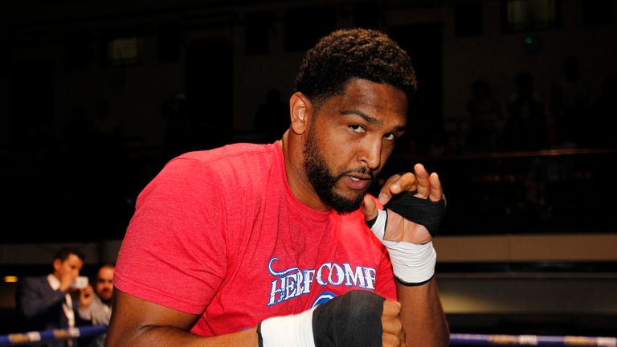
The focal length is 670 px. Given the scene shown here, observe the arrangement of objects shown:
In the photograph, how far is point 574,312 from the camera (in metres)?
7.83

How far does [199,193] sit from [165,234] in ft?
0.52

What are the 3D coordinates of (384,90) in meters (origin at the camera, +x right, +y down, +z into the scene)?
(0.23, -0.25, 2.00)

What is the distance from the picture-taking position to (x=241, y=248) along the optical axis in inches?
75.7

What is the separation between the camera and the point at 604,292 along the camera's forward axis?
7.64m

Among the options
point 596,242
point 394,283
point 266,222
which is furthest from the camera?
point 596,242

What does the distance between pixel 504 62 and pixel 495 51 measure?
263 mm

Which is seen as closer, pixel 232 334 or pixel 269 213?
pixel 232 334

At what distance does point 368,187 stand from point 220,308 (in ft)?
1.91

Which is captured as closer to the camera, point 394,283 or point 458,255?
point 394,283

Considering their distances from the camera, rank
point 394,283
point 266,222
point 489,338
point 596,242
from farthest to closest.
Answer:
point 596,242, point 489,338, point 394,283, point 266,222

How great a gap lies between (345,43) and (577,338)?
9.94ft

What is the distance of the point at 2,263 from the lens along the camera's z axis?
988 cm

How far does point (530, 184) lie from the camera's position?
765 centimetres

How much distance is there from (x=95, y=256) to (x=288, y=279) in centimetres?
803

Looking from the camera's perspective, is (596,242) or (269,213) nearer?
(269,213)

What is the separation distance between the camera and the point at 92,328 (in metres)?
4.77

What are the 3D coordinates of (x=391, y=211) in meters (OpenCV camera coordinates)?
(0.28, 0.13, 2.26)

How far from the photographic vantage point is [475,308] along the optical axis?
8273 mm

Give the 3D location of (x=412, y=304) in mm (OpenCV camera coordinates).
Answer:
(342, 429, 2209)

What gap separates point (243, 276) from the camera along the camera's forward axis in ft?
6.37

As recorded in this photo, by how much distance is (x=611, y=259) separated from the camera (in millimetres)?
7441

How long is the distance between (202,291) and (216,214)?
21cm
